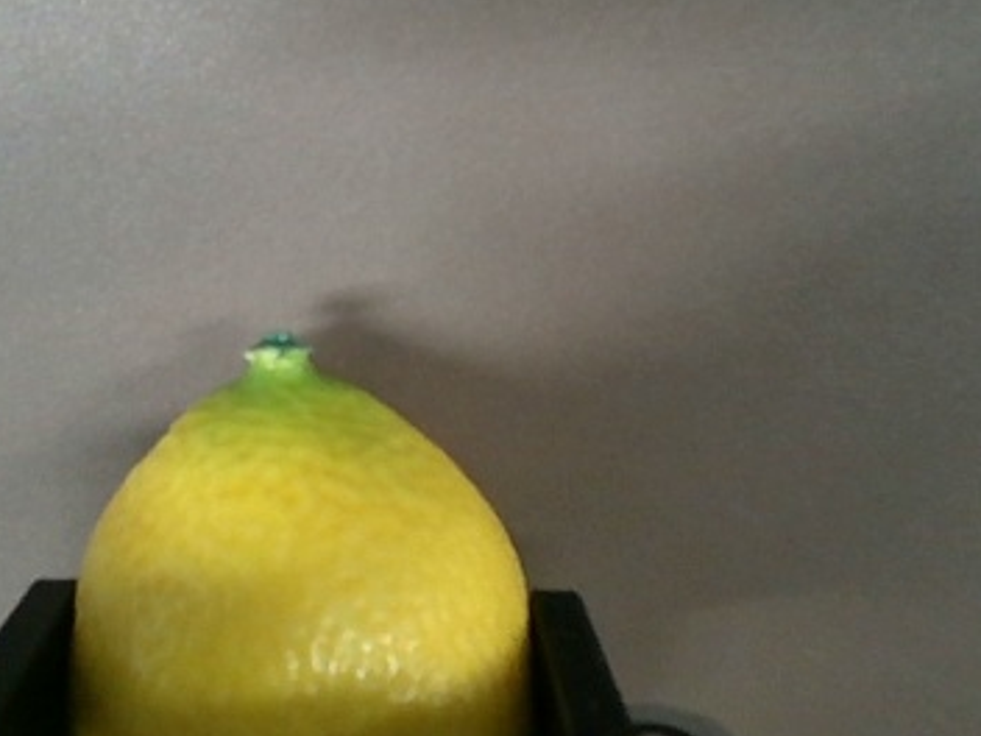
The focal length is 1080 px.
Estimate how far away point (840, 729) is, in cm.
17.2
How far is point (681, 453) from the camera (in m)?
0.162
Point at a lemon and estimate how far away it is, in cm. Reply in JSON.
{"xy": [299, 620], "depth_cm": 12.4}
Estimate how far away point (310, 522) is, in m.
0.131
